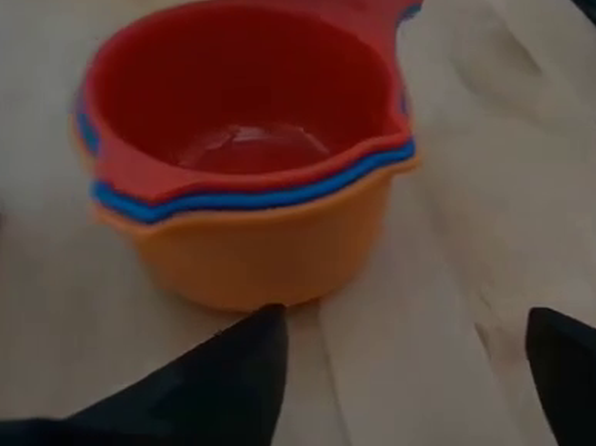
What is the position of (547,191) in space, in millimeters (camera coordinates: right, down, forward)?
(97, -13, 184)

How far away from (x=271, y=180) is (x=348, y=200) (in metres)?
0.02

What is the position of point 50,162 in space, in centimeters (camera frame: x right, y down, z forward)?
(-8.7, -2.1, 19.3)

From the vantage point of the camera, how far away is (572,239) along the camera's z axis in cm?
16.8

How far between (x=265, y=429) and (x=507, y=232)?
118 millimetres

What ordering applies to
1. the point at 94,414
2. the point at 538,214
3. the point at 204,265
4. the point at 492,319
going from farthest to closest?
the point at 538,214, the point at 492,319, the point at 204,265, the point at 94,414

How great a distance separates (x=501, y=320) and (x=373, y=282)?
0.137 ft

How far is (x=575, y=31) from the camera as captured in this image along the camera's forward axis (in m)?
0.27

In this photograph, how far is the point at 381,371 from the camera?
0.446 feet

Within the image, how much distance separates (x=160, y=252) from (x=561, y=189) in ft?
0.49

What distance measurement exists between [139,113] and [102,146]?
41 millimetres

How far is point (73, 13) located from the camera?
26.3cm

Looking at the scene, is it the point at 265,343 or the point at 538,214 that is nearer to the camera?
the point at 265,343

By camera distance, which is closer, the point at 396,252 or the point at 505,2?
the point at 396,252

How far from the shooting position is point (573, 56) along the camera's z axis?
24.9 centimetres

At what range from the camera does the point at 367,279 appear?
15.7 centimetres

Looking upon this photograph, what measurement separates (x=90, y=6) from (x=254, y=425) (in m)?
0.25

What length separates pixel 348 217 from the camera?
12.0 centimetres

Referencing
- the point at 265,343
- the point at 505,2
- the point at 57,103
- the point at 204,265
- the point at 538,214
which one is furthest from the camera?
the point at 505,2

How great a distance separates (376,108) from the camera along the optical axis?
0.434 feet

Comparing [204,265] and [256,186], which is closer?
[256,186]

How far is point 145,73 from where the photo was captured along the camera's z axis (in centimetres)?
14.7

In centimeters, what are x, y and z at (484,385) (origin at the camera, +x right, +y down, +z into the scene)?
(5.2, 4.6, 13.2)
